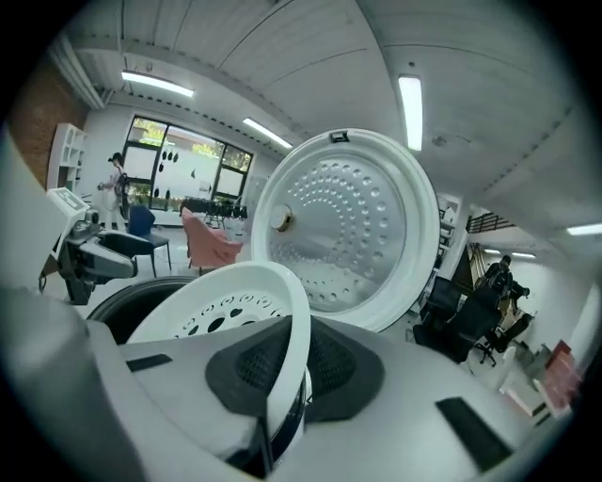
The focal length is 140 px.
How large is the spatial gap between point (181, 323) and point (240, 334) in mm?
131

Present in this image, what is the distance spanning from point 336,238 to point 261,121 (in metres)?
3.508

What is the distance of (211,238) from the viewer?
1.450m

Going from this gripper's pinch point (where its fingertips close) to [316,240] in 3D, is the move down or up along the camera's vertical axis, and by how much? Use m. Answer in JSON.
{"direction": "up", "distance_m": 0.058}

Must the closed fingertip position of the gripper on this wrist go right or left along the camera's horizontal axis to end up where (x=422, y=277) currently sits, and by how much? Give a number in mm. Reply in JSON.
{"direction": "right", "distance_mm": 125}

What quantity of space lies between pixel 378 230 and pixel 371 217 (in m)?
0.016

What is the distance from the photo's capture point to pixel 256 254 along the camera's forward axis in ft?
0.703

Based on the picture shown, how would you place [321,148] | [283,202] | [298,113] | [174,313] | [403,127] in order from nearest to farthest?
1. [174,313]
2. [321,148]
3. [283,202]
4. [403,127]
5. [298,113]

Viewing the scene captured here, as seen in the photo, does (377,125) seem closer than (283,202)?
No

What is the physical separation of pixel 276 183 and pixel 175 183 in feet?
14.484

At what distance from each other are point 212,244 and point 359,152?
5.629 feet

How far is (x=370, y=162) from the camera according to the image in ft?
0.476

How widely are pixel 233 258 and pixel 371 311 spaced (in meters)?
1.951

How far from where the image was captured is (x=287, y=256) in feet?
0.638

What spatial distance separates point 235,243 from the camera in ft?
5.654

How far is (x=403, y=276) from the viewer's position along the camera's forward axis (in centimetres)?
11.6

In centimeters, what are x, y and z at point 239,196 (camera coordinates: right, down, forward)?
(-201.3, -161.7, 438.4)

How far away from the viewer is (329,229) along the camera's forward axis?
15.8 centimetres

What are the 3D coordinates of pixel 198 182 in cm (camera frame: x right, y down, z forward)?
(-283.0, -174.5, 327.3)

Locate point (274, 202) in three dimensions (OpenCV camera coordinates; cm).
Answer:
(-4.4, -7.1, 23.4)

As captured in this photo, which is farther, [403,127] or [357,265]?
[403,127]

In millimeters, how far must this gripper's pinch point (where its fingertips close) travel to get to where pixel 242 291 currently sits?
74

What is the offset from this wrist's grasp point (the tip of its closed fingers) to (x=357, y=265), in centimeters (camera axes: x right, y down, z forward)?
(6.9, -3.0, 4.1)

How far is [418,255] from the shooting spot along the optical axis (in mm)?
120

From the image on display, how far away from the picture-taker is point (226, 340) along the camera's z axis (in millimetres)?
71

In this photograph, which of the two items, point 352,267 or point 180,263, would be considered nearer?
point 352,267

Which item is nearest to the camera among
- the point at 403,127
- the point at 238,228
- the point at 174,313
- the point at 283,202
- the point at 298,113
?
the point at 174,313
